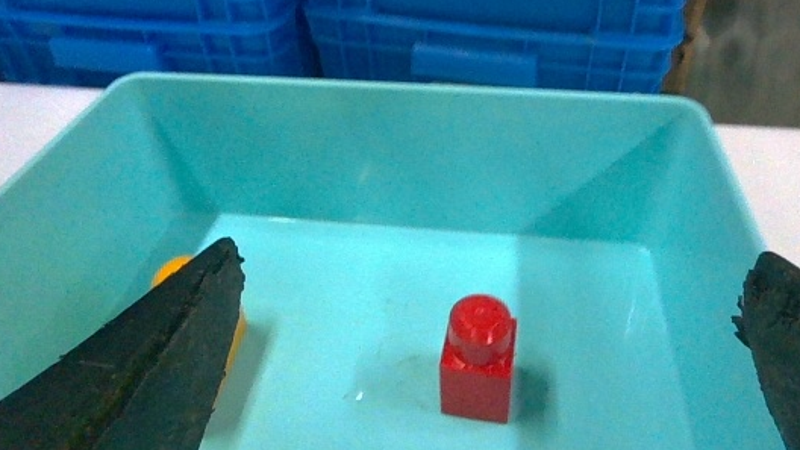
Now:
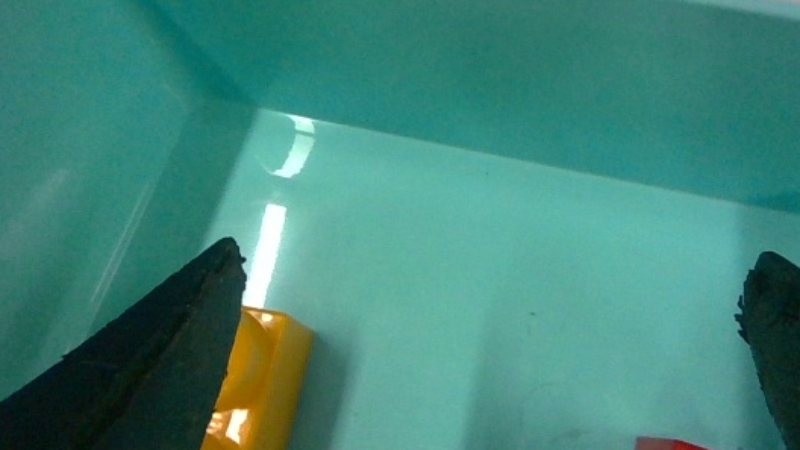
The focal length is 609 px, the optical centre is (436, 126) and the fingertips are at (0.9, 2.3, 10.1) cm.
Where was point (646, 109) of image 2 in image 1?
[460, 173]
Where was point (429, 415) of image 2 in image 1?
[320, 358]
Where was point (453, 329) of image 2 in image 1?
[337, 313]
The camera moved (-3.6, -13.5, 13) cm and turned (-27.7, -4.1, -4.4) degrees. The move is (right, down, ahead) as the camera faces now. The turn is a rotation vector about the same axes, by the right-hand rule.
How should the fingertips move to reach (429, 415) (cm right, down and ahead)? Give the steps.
In image 1: (320, 358)
Lens distortion: small
Without the rotation = (320, 358) rotated by (27.7, 4.1, 4.4) degrees = (365, 45)
Parallax in y = 45 - 415 = -370 px
Pixels from centre = 45 - 126 = -81 px
Depth = (focal length × move down - pixels from centre × move ahead) / parallax = (609 × (-13.5) - (-81) × 13) / (-370) = (-8221.5 - (-1053)) / (-370) = -7168.5 / (-370) = 19.4 cm
Right of the camera = (x - centre x) × depth / focal length = (429 - 436) × 19.4 / 609 = -0.2 cm
Down from the camera = (y - centre y) × depth / focal length = (415 - 126) × 19.4 / 609 = 9.2 cm
Offset = (right, down, depth) - fingertips = (-0.2, 9.2, 19.4) - (0.9, 2.3, 10.1) = (-1.1, 6.9, 9.3) cm
Is that point where the fingertips would close? no
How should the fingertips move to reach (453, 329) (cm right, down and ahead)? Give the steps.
In image 1: (337, 313)
Lens distortion: small
Without the rotation = (337, 313) rotated by (27.7, 4.1, 4.4) degrees = (382, 5)
Parallax in y = 5 - 329 = -324 px
Pixels from centre = 5 - 126 = -121 px
Depth = (focal length × move down - pixels from centre × move ahead) / parallax = (609 × (-13.5) - (-121) × 13) / (-324) = (-8221.5 - (-1573)) / (-324) = -6648.5 / (-324) = 20.5 cm
Right of the camera = (x - centre x) × depth / focal length = (453 - 436) × 20.5 / 609 = 0.6 cm
Down from the camera = (y - centre y) × depth / focal length = (329 - 126) × 20.5 / 609 = 6.8 cm
Offset = (right, down, depth) - fingertips = (0.6, 6.8, 20.5) - (0.9, 2.3, 10.1) = (-0.3, 4.5, 10.4) cm
Is that point where the fingertips would close? no
